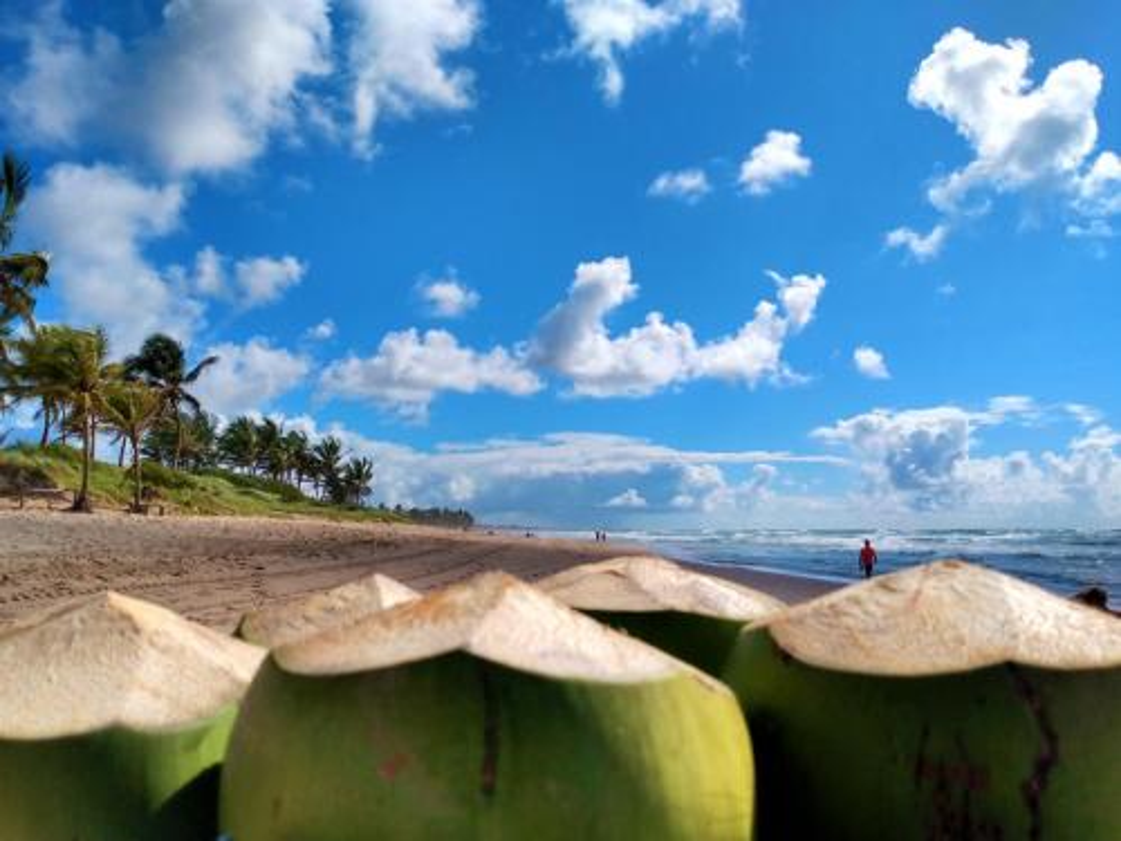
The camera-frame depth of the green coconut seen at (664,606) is 661 mm.
